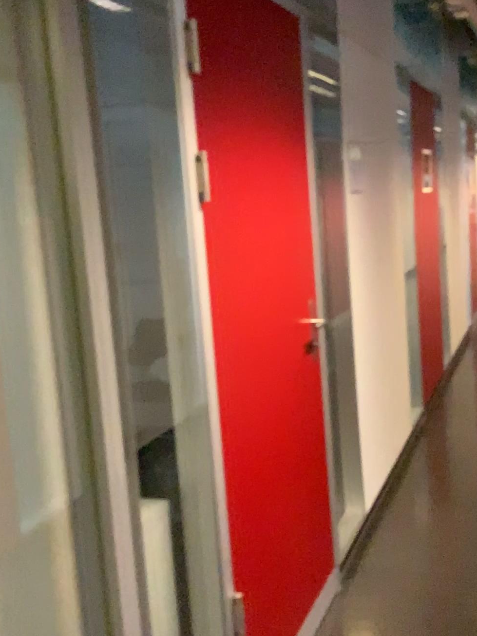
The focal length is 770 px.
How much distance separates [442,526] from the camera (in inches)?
134

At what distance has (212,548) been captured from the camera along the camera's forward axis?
192 centimetres

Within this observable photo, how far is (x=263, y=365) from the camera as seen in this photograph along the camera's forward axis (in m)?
2.27

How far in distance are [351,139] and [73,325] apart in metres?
2.33

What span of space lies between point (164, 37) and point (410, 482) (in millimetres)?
2826

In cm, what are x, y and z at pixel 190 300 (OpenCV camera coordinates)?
(-12, -4, 186)

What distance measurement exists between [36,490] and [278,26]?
1.73 m

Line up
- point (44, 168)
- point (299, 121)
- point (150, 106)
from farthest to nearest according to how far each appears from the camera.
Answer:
point (299, 121), point (150, 106), point (44, 168)

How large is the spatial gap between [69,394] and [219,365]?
0.74m

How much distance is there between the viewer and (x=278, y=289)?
2410mm

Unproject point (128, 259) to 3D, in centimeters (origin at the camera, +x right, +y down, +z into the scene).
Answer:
(-27, -14, 189)

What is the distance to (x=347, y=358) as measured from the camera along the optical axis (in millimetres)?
3268

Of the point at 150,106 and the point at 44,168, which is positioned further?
the point at 150,106

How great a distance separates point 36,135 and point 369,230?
2569mm

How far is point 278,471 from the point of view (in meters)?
2.37

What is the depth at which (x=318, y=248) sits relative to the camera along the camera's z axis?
3.08m

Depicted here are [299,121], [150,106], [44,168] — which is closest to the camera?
[44,168]

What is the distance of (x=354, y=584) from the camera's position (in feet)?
9.73

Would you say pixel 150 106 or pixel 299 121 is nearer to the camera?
pixel 150 106

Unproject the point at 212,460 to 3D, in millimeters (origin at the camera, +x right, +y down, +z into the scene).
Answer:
(-64, 353, 1918)

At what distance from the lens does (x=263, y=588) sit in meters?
2.25

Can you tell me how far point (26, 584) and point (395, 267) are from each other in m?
3.23
